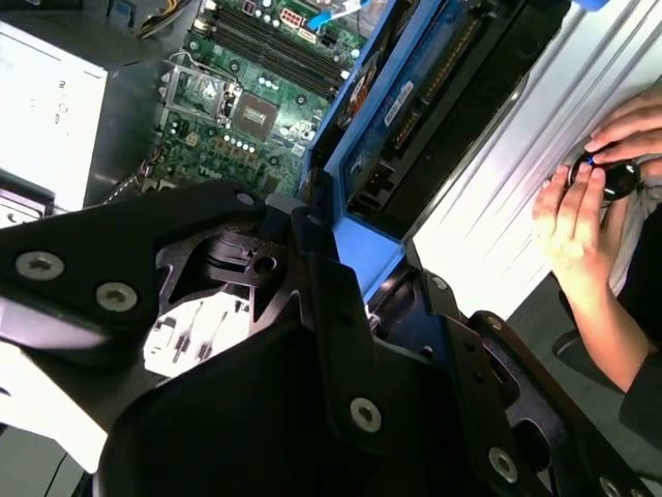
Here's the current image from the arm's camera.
Estimate the true distance between the spot at pixel 594,86 and the spot at pixel 654,156. Use inches.
Answer:
around 3.9 in
Estimate the true distance between the spot at pixel 474,242 and the spot at pixel 259,226. Use inches.
Answer:
around 18.6 in
Estimate the true distance between the spot at pixel 172,180 and the spot at pixel 328,60. Use inches.
Answer:
around 8.8 in
distance camera the spot at pixel 594,86
Use inches.
Answer:
around 17.1 in
Tell me the distance between the camera and the spot at pixel 474,242. Use inches.
Answer:
around 21.0 in
which of the spot at pixel 259,226 and the spot at pixel 503,303 does the camera see from farther away
Answer:
the spot at pixel 503,303
I'm trying to figure out how much farther back the spot at pixel 172,180 is than the spot at pixel 328,60. Any idea? Use inches.
Answer:
around 2.7 in
